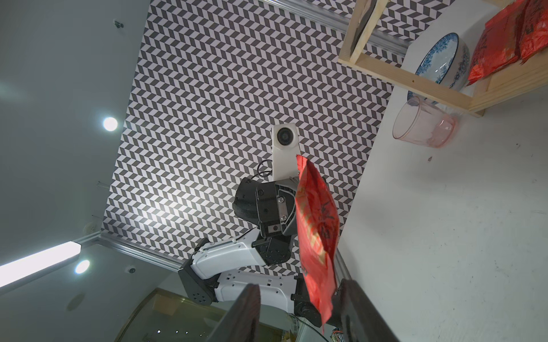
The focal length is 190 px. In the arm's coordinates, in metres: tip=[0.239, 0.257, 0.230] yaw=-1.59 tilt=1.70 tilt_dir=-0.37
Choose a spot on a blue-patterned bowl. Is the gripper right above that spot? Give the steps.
Blue-patterned bowl: pixel (444, 65)
Spot straight below the gripper: below the image
Error right in the image ≈ 0.292 m
Error up in the image ≈ 0.255 m
Image right, in the arm's axes = (cos(yaw), sin(yaw)) = (cos(-1.59), sin(-1.59)) = (-0.019, -1.000)
Image up, in the arm's axes = (-sin(yaw), cos(yaw)) = (1.000, -0.019)
Move = error right · image right + error up · image up = 0.292 · (-0.019, -1.000) + 0.255 · (1.000, -0.019) = (0.249, -0.297) m
New position = tip + move = (0.239, 0.257) + (0.249, -0.297) = (0.488, -0.040) m
Length of the move = √(0.249² + (-0.297)²) = 0.388 m
Lined up (within 0.02 m)? 0.388 ≥ 0.02, so no
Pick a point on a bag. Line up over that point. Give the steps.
Bag: pixel (497, 48)
Spot straight below the gripper: below the image
Error right in the image ≈ 0.274 m
Error up in the image ≈ 0.165 m
Image right, in the arm's axes = (cos(yaw), sin(yaw)) = (cos(-1.59), sin(-1.59)) = (-0.019, -1.000)
Image up, in the arm's axes = (-sin(yaw), cos(yaw)) = (1.000, -0.019)
Move = error right · image right + error up · image up = 0.274 · (-0.019, -1.000) + 0.165 · (1.000, -0.019) = (0.160, -0.277) m
New position = tip + move = (0.239, 0.257) + (0.160, -0.277) = (0.399, -0.020) m
Length of the move = √(0.160² + (-0.277)²) = 0.320 m
Lined up before moving (within 0.02 m)? 0.320 ≥ 0.02, so no
